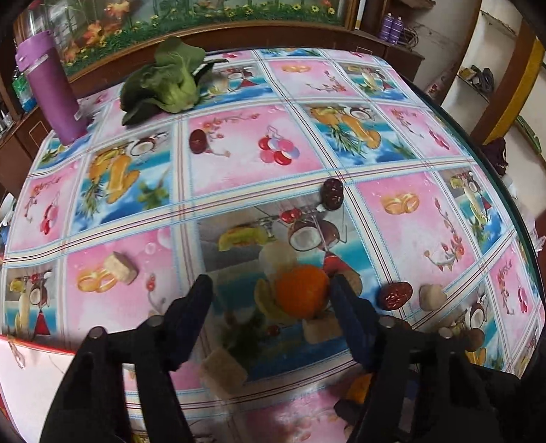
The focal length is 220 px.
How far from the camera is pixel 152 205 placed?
0.559ft

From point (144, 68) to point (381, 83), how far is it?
1.371 feet

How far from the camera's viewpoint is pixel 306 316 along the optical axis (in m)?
0.118

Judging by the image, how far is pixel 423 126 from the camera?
0.911 feet

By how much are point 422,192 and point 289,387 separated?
8.94 inches

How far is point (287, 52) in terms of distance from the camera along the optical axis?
340mm

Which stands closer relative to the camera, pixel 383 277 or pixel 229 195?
pixel 383 277

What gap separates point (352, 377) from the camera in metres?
0.114

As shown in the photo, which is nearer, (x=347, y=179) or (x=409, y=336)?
(x=409, y=336)

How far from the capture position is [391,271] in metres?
0.154

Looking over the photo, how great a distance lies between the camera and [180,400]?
0.098 m

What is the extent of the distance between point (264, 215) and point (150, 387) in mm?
144

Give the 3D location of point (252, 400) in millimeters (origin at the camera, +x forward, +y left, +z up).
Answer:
(105, 13, -116)

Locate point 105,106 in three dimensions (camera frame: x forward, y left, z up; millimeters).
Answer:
(268, 309, 215)

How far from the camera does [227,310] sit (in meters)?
0.135

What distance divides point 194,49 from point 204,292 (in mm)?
292

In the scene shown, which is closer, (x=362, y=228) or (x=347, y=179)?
(x=362, y=228)
